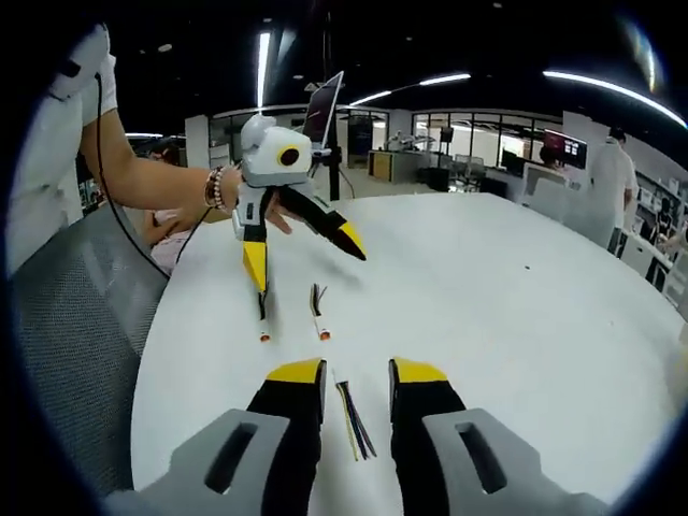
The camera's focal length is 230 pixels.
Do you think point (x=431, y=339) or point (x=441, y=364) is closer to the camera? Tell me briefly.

That would be point (x=441, y=364).

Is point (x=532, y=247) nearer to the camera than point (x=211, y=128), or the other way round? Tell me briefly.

Point (x=532, y=247) is closer to the camera.

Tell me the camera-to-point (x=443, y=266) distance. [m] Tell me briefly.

Depth: 0.334 meters.

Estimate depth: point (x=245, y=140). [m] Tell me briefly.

It's 0.206 meters away.

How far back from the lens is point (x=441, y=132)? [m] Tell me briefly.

Roughly 3.974 meters from the viewpoint.

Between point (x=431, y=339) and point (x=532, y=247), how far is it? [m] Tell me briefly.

Best guess: 0.407 meters.

